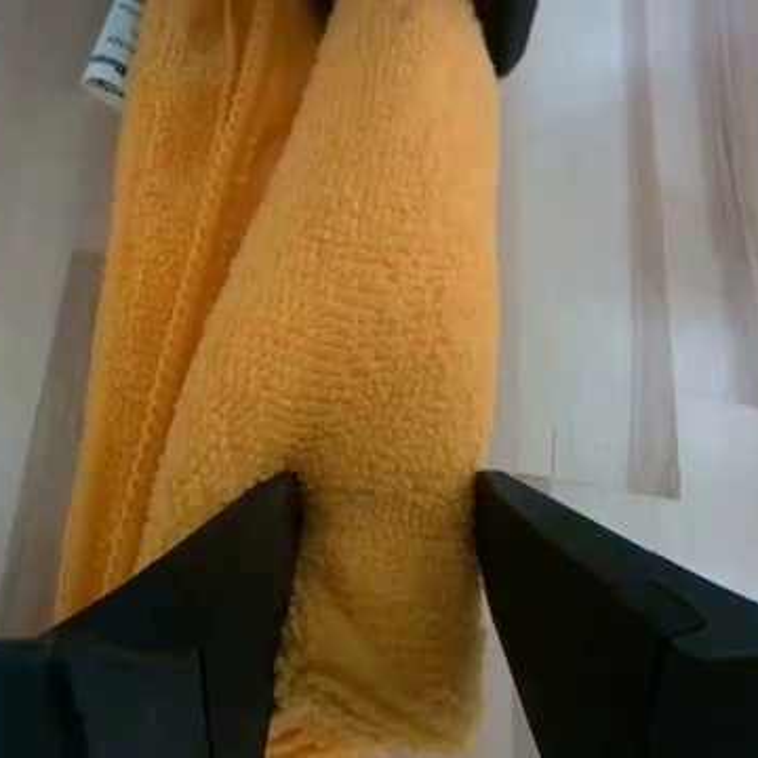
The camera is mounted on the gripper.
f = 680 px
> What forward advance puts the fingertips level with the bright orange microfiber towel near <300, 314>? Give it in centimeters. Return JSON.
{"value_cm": 0.6}
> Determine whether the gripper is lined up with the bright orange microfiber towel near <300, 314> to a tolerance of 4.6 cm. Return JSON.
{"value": true}
